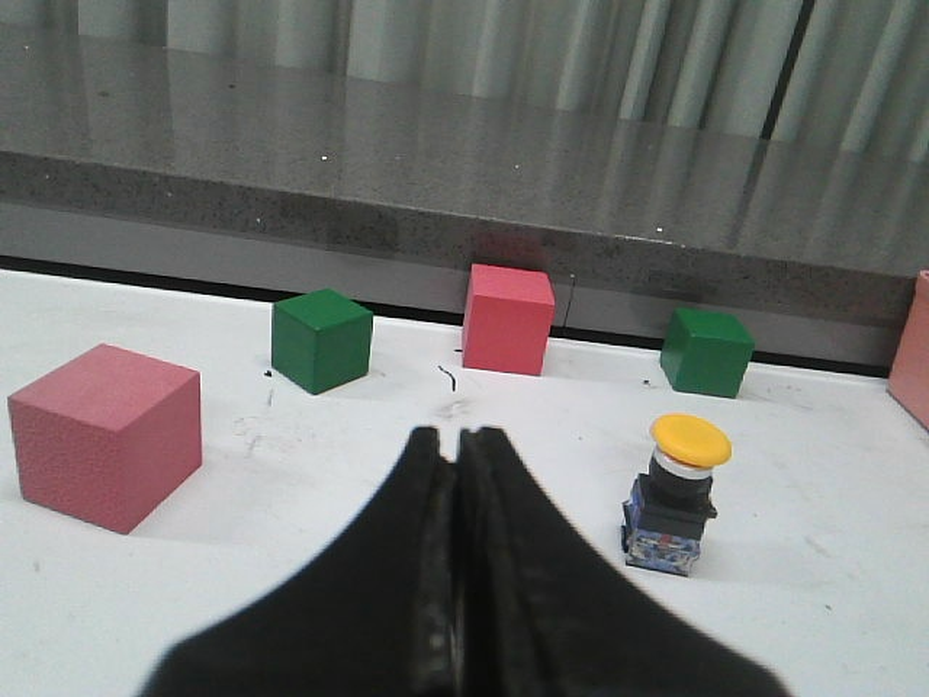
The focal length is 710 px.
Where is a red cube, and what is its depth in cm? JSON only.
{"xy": [105, 427], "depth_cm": 31.3}
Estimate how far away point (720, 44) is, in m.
1.106
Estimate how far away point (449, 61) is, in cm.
112.0
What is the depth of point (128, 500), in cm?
33.0
